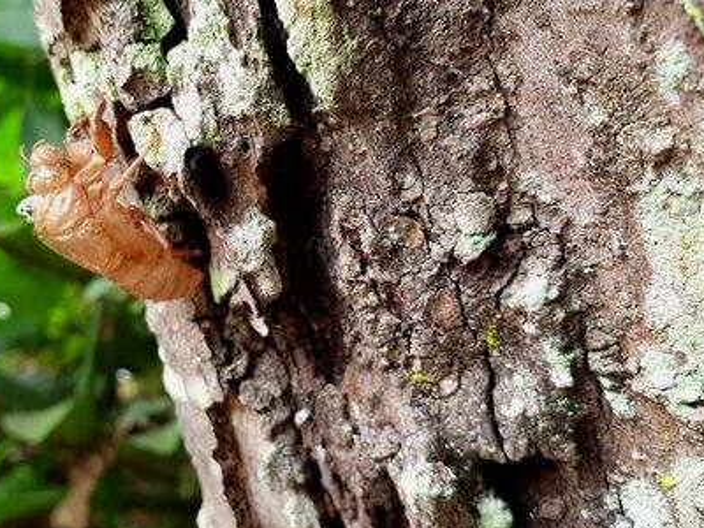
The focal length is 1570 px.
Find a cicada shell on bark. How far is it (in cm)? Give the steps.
Location: (101, 215)
Edge pixels: (41, 141), (169, 300)
Size in pixels = √((169 − 41)² + (300 − 141)²) = 204 px
Real size ≈ 2.8 cm
Depth = focal length × real size / size in pixels = 1570 × 2.8 / 204 = 21.5 cm
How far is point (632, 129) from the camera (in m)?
0.171
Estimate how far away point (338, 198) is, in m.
0.189
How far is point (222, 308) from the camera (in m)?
0.204
